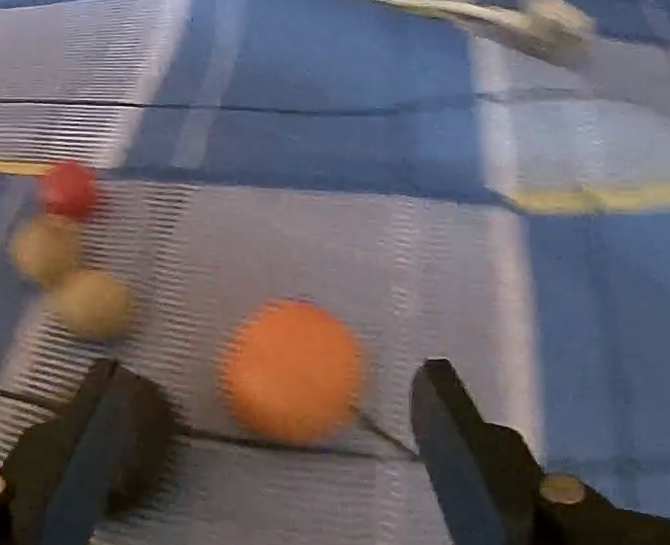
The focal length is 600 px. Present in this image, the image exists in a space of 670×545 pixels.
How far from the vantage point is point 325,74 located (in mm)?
272

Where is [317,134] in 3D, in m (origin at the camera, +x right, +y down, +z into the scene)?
(-0.007, -0.060, 0.255)

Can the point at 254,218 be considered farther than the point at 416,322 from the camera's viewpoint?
Yes

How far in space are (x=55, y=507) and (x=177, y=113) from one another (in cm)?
22.4

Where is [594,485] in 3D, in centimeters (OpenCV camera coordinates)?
(8.1, 6.6, 16.4)

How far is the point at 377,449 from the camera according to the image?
0.17 m

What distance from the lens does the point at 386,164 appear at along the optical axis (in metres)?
0.24

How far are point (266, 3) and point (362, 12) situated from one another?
0.06m

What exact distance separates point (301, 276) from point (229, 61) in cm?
13.7

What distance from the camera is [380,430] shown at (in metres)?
0.18

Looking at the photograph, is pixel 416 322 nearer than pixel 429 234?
Yes

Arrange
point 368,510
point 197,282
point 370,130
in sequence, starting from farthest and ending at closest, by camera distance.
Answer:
point 370,130 > point 197,282 > point 368,510

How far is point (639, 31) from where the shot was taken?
0.31m

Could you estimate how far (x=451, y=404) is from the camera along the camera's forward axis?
0.329ft

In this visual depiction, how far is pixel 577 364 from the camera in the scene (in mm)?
190

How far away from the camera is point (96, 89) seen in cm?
27.8

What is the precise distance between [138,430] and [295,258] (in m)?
0.09

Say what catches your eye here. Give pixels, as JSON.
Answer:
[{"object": "dark fruit", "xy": [143, 441]}]
